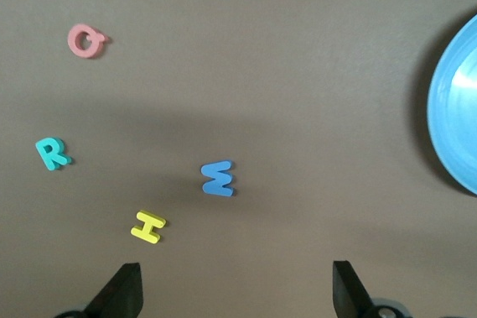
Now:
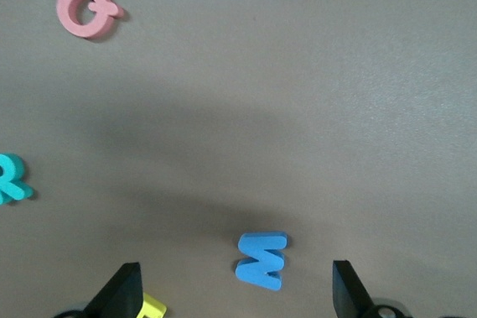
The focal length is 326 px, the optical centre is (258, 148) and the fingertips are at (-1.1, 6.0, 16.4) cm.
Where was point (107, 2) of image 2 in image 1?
[97, 34]
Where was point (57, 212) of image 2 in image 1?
[88, 170]
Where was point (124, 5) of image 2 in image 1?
[107, 33]
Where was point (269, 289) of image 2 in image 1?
[225, 196]
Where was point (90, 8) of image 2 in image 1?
[87, 39]
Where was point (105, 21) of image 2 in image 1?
[98, 46]
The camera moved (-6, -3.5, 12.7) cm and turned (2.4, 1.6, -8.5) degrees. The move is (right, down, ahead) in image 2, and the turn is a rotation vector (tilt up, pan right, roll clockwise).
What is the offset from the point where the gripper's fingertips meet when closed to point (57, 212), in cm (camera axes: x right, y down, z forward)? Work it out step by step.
Match in image 1: (88, 170)
Lens distortion: small
With the camera's turn undone = (88, 170) rotated by (-2.4, -1.6, 8.5) degrees = (73, 158)
Shift in y = 158 - 212 = -54 px
Pixels from centre = 158 - 148 = 10 px
Depth = (focal length * move down - pixels from centre * move ahead) / shift = (326 * (-3.5) - 10 * 12.7) / (-54) = (-1141 - 127) / (-54) = -1268 / (-54) = 23.5 cm
Right of the camera ≈ -14.7 cm
Down from the camera ≈ 4.7 cm
From the fingertips = (right, down, depth) - fingertips = (-14.7, 4.7, 23.5) - (-1.1, 6.0, 16.4) = (-13.6, -1.3, 7.1) cm
Would the fingertips close on that exact spot? no
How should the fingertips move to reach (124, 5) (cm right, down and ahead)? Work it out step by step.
Match in image 1: (107, 33)
Lens distortion: small
With the camera's turn undone = (107, 33) rotated by (-2.4, -1.6, 8.5) degrees = (116, 25)
Shift in y = 25 - 5 = 20 px
Pixels from centre = 25 - 148 = -123 px
Depth = (focal length * move down - pixels from centre * move ahead) / shift = (326 * (-3.5) - (-123) * 12.7) / 20 = (-1141 - (-1562.1)) / 20 = 421.1 / 20 = 21.1 cm
Right of the camera ≈ -8.8 cm
Down from the camera ≈ -9.3 cm
From the fingertips = (right, down, depth) - fingertips = (-8.8, -9.3, 21.1) - (-1.1, 6.0, 16.4) = (-7.7, -15.3, 4.7) cm
Would the fingertips close on that exact spot? no
